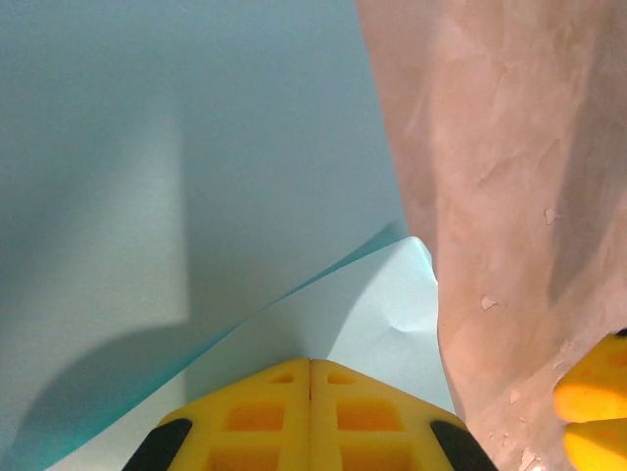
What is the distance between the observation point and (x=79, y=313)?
0.214ft

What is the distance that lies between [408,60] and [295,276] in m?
0.06

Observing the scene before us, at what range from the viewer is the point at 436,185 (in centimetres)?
11.4

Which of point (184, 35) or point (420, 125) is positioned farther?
point (420, 125)

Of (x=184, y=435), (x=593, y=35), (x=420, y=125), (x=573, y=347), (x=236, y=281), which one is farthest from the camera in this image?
(x=573, y=347)

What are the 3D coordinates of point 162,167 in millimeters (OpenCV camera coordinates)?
(-26, -13, 70)

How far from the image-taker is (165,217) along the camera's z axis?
0.233 ft

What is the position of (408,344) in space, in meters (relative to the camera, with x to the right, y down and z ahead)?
(0.030, 0.032, 0.116)

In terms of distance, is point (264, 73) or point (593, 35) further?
point (593, 35)

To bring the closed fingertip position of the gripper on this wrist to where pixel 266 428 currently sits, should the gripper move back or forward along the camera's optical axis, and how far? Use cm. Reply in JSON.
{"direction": "back", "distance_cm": 2.0}

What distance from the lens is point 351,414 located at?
0.07 metres

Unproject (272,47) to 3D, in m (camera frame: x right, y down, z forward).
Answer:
(-0.007, -0.039, 0.078)

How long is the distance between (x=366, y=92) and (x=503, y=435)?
0.15 m

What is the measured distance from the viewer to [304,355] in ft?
0.31

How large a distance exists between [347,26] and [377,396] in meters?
0.08

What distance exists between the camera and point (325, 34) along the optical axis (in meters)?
0.09

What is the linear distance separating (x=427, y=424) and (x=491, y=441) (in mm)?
122

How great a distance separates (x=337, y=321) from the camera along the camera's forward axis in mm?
98

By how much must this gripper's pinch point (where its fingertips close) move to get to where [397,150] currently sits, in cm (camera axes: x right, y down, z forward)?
(2.3, -5.8, 0.9)

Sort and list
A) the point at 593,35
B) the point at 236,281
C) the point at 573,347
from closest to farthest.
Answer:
the point at 236,281 → the point at 593,35 → the point at 573,347

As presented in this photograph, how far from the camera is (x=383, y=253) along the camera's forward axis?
105 millimetres

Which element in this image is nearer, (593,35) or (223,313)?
(223,313)

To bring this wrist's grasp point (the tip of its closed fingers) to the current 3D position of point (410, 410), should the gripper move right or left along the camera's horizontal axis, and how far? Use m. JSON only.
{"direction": "right", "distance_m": 0.017}

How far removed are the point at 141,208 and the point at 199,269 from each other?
0.02m

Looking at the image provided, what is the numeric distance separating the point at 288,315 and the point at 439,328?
6.1 centimetres

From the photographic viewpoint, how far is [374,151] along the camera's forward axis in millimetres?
98

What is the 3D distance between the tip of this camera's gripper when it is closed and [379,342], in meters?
0.03
